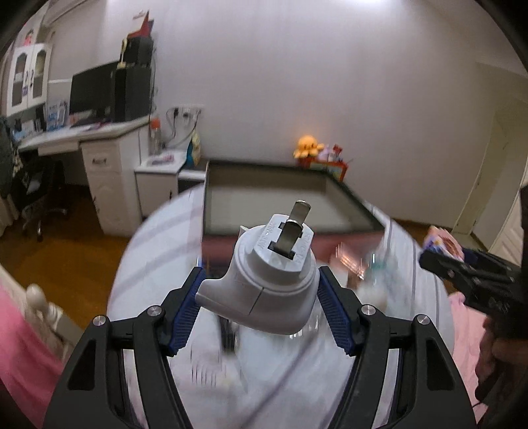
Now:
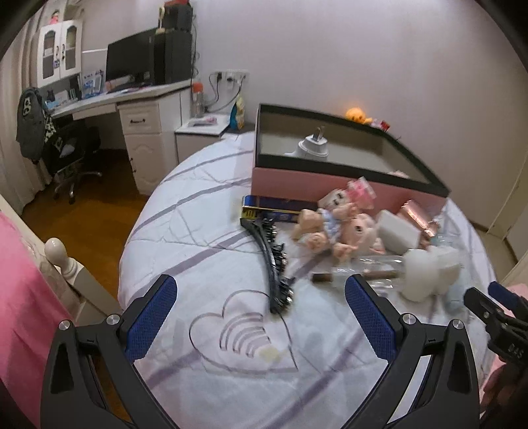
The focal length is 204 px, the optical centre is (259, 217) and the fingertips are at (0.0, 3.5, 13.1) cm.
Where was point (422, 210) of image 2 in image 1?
[354, 251]
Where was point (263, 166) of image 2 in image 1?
[211, 235]
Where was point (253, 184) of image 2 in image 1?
[202, 252]
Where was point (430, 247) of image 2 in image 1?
[355, 288]
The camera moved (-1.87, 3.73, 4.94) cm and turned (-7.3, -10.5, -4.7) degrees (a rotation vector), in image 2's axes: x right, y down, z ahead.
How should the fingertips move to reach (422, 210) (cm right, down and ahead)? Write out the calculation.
Same point in image 1: (354, 251)
Lens distortion: too large to triangulate
Estimated depth ~ 18.1 cm
Right of the camera ~ 18.8 cm
Down from the camera ~ -0.8 cm
Offset = (right, down, depth) - fingertips = (18.8, -0.8, 18.1) - (0.0, 3.5, 13.1) = (18.8, -4.3, 5.0) cm
Between the fingers? no
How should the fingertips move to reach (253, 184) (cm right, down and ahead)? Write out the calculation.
Same point in image 1: (202, 252)
Lens distortion: small
Corrected for the turn = (202, 252) rotated by (7.3, 10.5, 4.7) degrees = (240, 222)
Shift in y = 222 - 184 = 38 px
Pixels from centre = 222 - 217 = 5 px
Depth = (focal length * move down - pixels from centre * move ahead) / shift = (204 * 3.73 - 5 * 4.94) / 38 = (760.92 - 24.7) / 38 = 736.22 / 38 = 19.4 cm
Right of the camera = (x - centre x) * depth / focal length = (253 - 259) * 19.4 / 204 = -0.6 cm
Down from the camera = (y - centre y) * depth / focal length = (184 - 217) * 19.4 / 204 = -3.1 cm
Offset = (right, down, depth) - fingertips = (-0.6, -3.1, 19.4) - (0.0, 3.5, 13.1) = (-0.6, -6.6, 6.3) cm
Between the fingers? no
